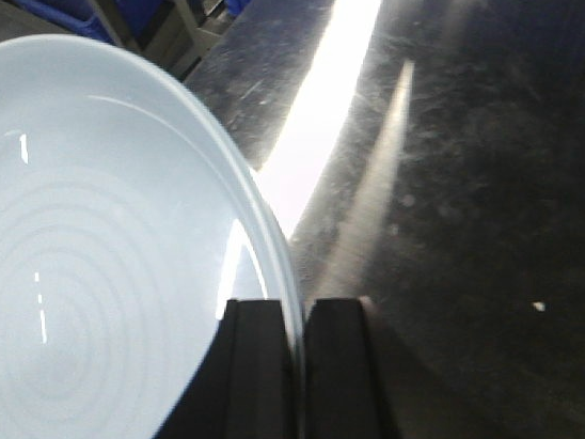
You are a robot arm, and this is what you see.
Q1. If you measured straight from the surface at (x=158, y=132) to the plate located at (x=84, y=253) with a ruler, what would you get? Give it in millimeters.
A1. 44 millimeters.

Q2. Need depth of the surface at (x=338, y=41) from the camera. Give it in millimeters.
A2. 434 millimeters.

Q3. Which of these two is further from the camera: the surface at (x=300, y=149), the plate located at (x=84, y=253)?
A3. The surface at (x=300, y=149).

